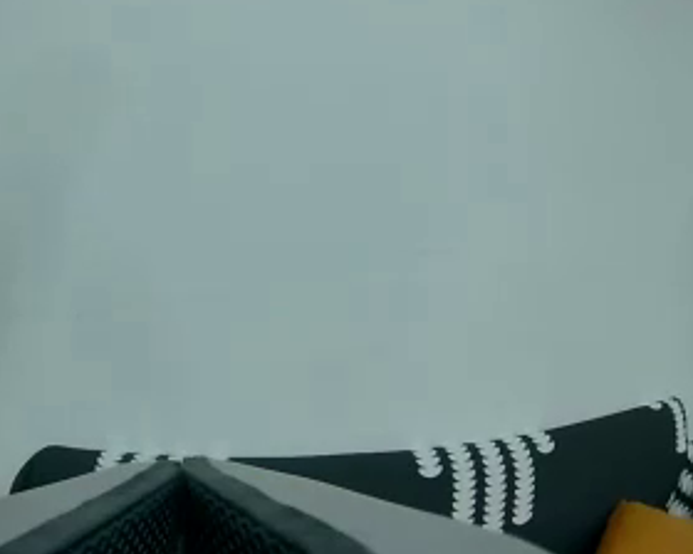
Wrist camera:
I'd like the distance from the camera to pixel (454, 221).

79.1 centimeters.

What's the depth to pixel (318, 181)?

72.2 centimeters.

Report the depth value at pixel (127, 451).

61.8 centimeters.

